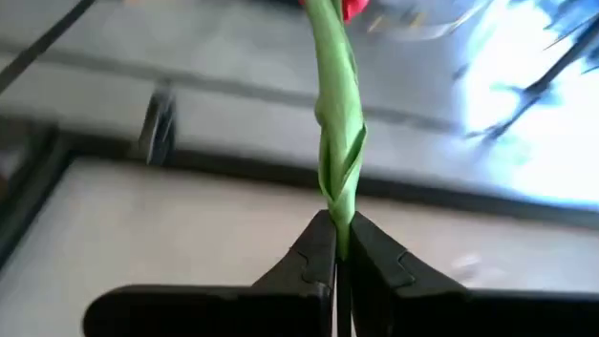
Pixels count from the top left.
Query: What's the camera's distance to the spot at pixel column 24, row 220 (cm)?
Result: 21.7 cm
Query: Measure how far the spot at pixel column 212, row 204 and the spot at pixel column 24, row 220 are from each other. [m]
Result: 0.130 m
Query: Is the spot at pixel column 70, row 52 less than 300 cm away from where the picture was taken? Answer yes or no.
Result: yes
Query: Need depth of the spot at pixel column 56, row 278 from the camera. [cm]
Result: 20.2 cm
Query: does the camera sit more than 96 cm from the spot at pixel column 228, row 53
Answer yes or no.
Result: yes
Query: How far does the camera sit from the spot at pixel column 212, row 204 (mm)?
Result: 270 mm
